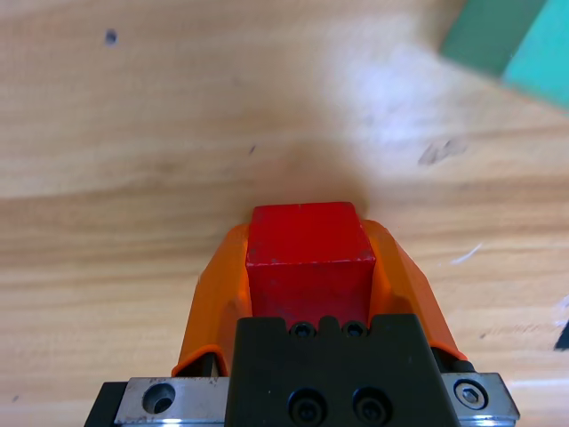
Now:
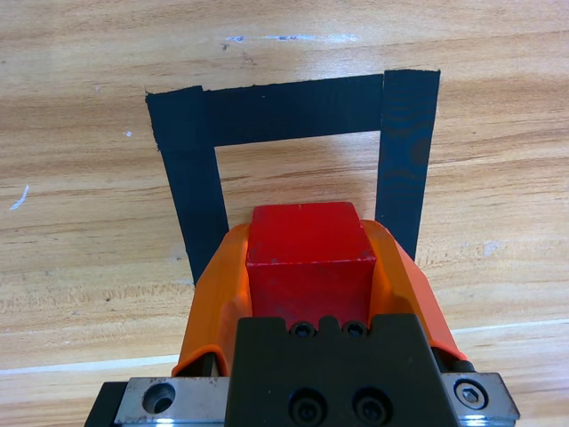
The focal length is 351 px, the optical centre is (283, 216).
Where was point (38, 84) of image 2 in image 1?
[547, 167]
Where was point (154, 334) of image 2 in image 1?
[499, 364]
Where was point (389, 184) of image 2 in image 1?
moved
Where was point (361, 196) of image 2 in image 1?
moved
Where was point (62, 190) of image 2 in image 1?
[506, 249]
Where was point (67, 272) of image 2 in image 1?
[462, 313]
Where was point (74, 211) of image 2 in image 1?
[504, 265]
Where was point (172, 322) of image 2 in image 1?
[523, 355]
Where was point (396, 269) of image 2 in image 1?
on the gripper
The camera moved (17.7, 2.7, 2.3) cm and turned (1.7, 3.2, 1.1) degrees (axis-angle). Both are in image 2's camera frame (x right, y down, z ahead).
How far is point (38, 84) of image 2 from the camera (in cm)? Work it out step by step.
Match in image 1: (547, 167)
Lens distortion: small
Without the rotation = (547, 167) rotated by (-1.7, -3.2, -1.1) degrees = (516, 175)
Parallax in x = 516 − 38 = 478 px
Pixels from centre = 516 − 283 = 233 px
Depth = (focal length × move right − pixels from centre × move ahead) ÷ parallax = (351 × 17.7 − 233 × 2.3) ÷ 478 = (6212.7 − 535.9) ÷ 478 = 5676.8 ÷ 478 = 11.9 cm
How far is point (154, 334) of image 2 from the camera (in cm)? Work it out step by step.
Match in image 1: (499, 364)
Lens distortion: small
Without the rotation = (499, 364) rotated by (-1.7, -3.2, -1.1) degrees = (478, 367)
Parallax in x = 478 − 154 = 324 px
Pixels from centre = 478 − 283 = 195 px
Depth = (focal length × move right − pixels from centre × move ahead) ÷ parallax = (351 × 17.7 − 195 × 2.3) ÷ 324 = (6212.7 − 448.5) ÷ 324 = 5764.2 ÷ 324 = 17.8 cm
